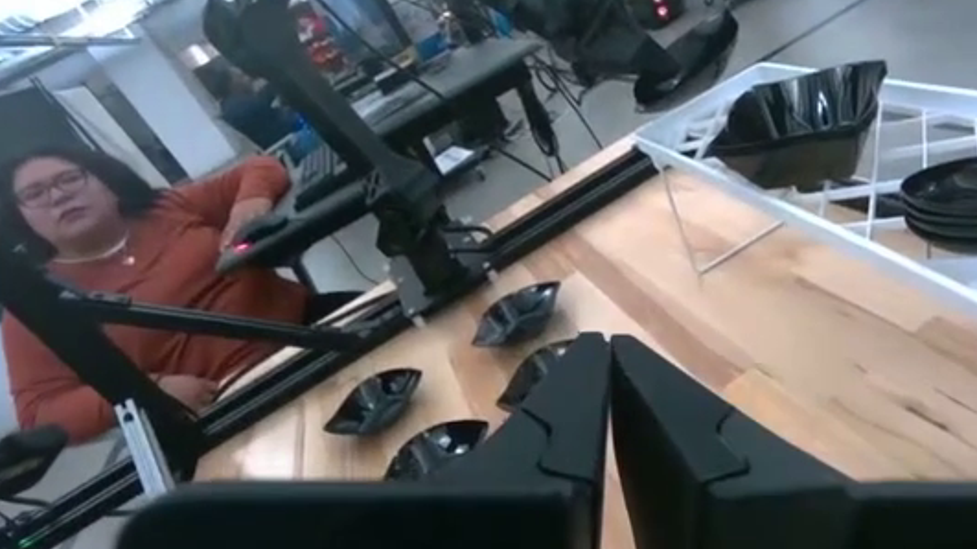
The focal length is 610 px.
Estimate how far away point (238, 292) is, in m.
1.15
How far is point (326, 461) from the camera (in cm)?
57.9
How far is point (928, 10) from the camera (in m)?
2.75
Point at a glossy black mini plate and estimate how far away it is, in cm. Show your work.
Pixel: (376, 402)
Edge pixels: (346, 434), (411, 369)
Apparent size = √((411 − 346)² + (434 − 369)²) = 92 px
Actual size ≈ 8.5 cm
Depth = focal length × actual size / apparent size = 610 × 8.5 / 92 = 56.4 cm
